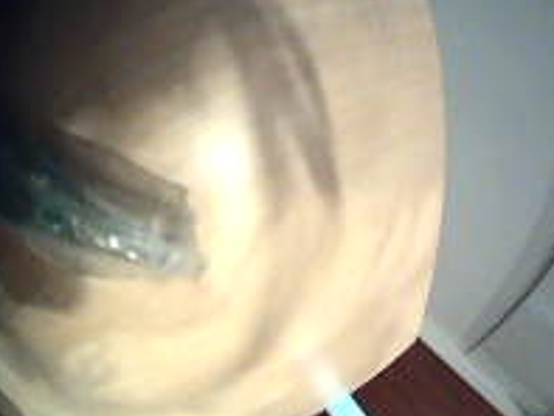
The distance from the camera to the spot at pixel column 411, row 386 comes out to 90.6 centimeters.
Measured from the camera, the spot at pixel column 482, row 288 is 55.0 centimeters away.
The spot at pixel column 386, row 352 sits 15.1 centimeters from the camera.
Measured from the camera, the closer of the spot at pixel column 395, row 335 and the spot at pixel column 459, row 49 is the spot at pixel column 395, row 335.
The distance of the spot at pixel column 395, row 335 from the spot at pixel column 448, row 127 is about 57.4 centimeters.
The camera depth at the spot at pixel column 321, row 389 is 12.3 centimeters.
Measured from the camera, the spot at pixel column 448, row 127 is 43.5 centimeters away.
